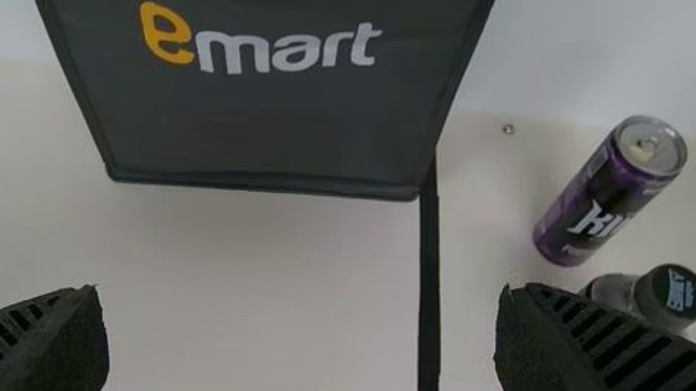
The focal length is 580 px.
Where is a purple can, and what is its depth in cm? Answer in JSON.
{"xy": [639, 158], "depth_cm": 41.5}
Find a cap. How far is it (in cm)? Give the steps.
Pixel: (671, 298)
Endpoints: (648, 274), (695, 322)
Span in pixels = sqrt((695 - 648)^2 + (322 - 274)^2) = 67 px
Real span: about 3.9 cm
Distance from the camera = focal length * real span / span in pixels = 580 * 3.9 / 67 = 33.8 cm
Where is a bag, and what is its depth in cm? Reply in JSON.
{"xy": [248, 51], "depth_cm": 35.5}
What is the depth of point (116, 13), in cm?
35.0
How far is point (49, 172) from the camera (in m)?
0.529
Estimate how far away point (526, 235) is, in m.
0.556
